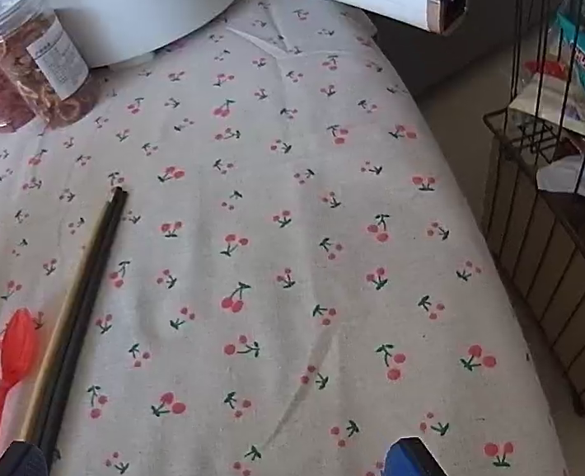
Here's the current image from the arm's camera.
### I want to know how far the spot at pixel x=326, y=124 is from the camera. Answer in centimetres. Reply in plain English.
Looking through the camera, the spot at pixel x=326, y=124 is about 32.4 cm away.

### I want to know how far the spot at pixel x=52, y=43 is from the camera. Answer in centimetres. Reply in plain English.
Looking through the camera, the spot at pixel x=52, y=43 is about 32.1 cm away.

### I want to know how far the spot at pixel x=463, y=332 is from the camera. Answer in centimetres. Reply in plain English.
Looking through the camera, the spot at pixel x=463, y=332 is about 22.7 cm away.

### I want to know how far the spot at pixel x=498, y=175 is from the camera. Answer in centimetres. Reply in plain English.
Looking through the camera, the spot at pixel x=498, y=175 is about 47.0 cm away.

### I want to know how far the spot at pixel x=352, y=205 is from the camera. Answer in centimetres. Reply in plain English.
Looking through the camera, the spot at pixel x=352, y=205 is about 28.4 cm away.

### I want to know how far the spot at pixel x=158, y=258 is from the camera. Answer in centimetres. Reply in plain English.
Looking through the camera, the spot at pixel x=158, y=258 is about 28.3 cm away.

